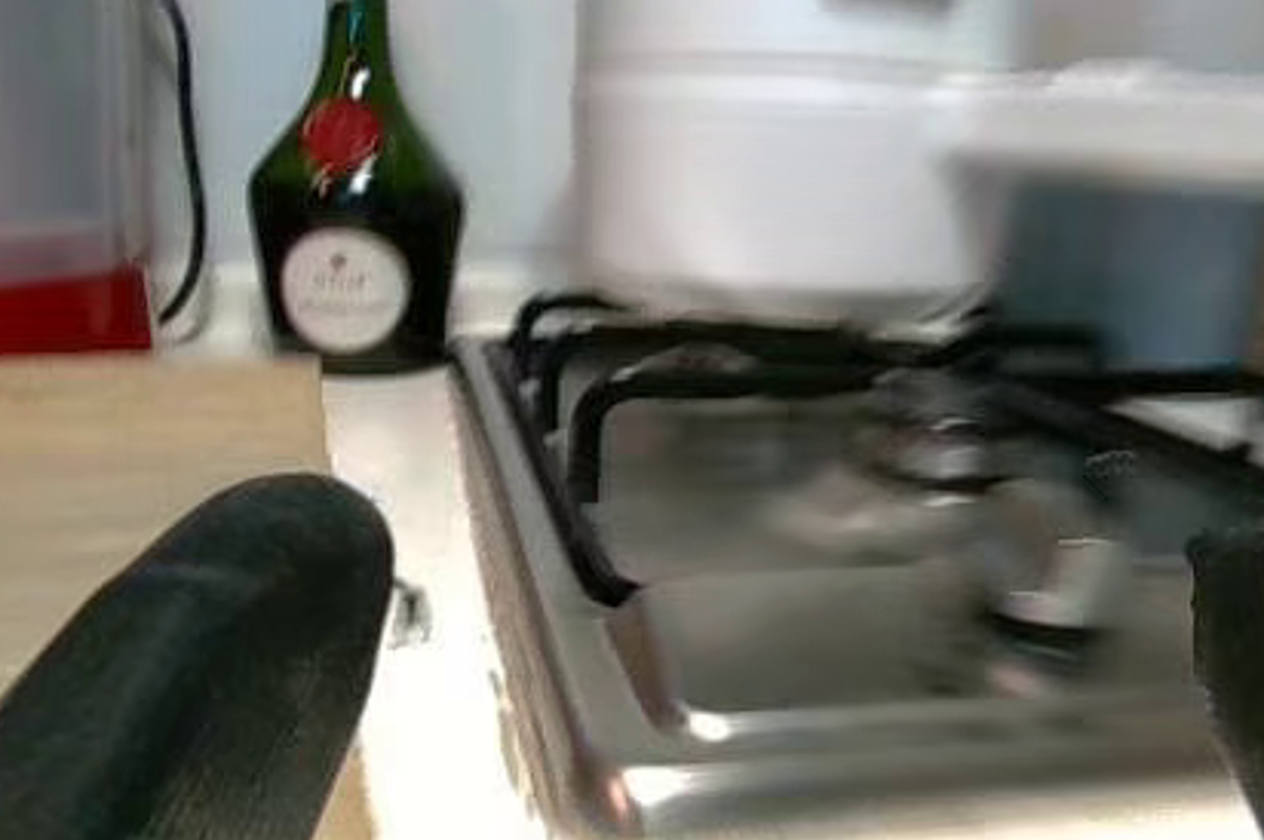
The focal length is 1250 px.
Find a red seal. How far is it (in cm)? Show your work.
Location: (342, 130)
Edges: (302, 139), (378, 139)
Size in the image = 378 - 302 = 76 px
Actual size ~ 3.4 cm
Depth = focal length * actual size / size in the image = 1250 * 3.4 / 76 = 55.9 cm
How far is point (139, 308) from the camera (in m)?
0.545
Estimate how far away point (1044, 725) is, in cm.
22.6
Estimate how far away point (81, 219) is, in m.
0.491
